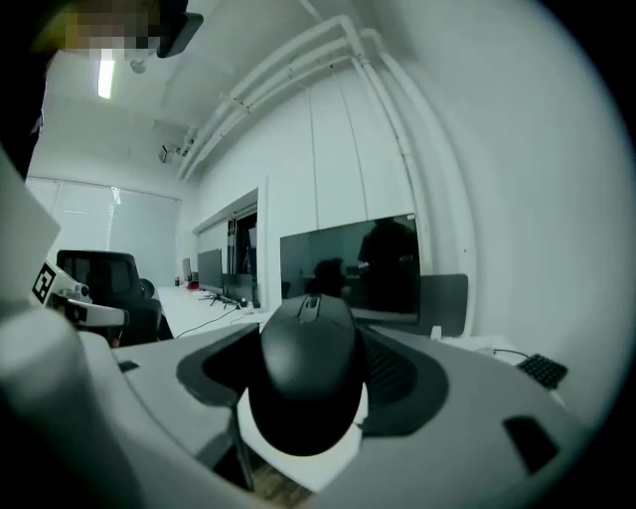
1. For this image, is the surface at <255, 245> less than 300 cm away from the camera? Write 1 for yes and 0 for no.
1
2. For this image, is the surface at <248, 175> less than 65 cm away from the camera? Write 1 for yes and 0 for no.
0
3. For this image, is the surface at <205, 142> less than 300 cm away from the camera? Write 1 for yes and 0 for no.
1
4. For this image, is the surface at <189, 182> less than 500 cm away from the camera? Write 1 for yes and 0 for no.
1
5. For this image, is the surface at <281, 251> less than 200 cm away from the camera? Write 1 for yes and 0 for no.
1
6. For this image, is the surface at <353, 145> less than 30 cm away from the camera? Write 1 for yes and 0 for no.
0
